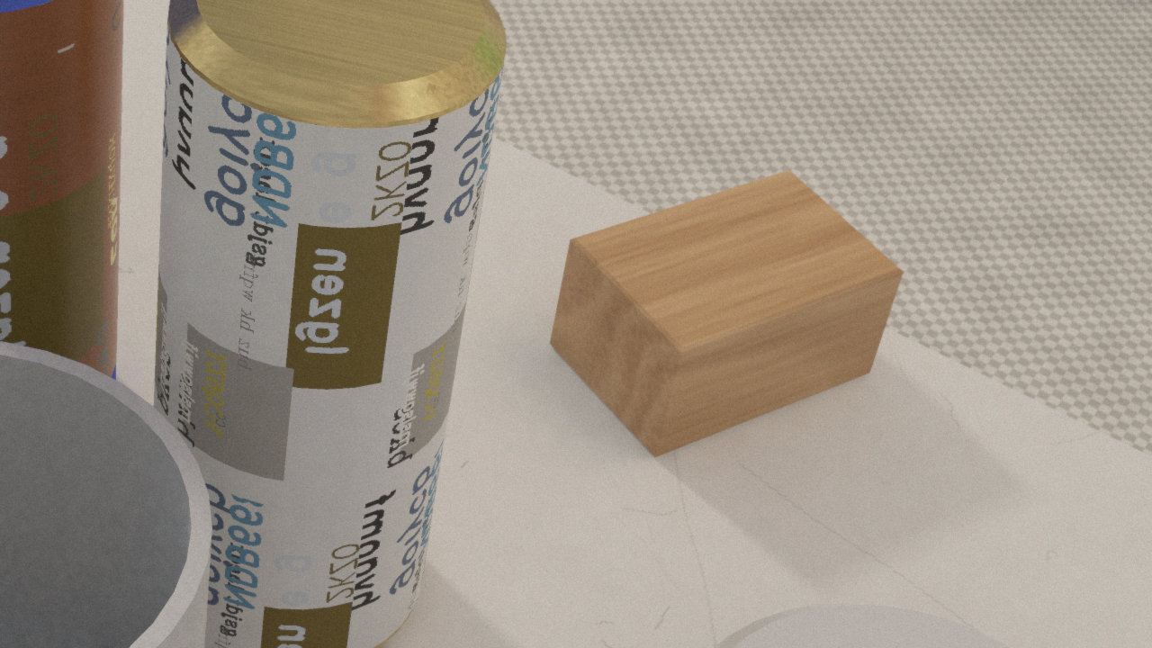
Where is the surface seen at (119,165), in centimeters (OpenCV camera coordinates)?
(-8.6, -3.0, 39.9)

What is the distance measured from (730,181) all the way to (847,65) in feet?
0.76

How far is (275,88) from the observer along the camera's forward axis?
1.023ft

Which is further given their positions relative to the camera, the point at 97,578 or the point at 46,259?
the point at 46,259

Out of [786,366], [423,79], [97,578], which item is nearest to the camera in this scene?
[423,79]

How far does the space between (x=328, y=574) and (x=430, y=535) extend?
55mm

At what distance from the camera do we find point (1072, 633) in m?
0.44

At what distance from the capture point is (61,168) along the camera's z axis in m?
0.38

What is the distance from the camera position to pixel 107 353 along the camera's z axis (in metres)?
0.42

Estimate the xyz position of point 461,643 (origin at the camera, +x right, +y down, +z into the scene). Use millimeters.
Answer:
(-22, 62, 410)

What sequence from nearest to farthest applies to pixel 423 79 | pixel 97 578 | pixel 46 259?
pixel 423 79 → pixel 97 578 → pixel 46 259

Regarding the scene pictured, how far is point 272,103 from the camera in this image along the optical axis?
12.27 inches

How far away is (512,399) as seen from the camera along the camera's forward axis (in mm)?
465

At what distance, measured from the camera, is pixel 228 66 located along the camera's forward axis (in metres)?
0.31

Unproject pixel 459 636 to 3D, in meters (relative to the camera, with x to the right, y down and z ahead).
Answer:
(-0.023, 0.061, 0.411)

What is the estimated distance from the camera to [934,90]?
1.88 m

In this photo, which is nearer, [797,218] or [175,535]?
[175,535]

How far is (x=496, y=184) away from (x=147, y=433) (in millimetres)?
209

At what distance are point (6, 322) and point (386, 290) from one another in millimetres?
92

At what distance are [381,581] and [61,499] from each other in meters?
0.06

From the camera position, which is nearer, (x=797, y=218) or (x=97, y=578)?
(x=97, y=578)

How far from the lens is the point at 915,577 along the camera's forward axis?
44.3cm

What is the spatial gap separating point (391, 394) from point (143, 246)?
0.495 ft
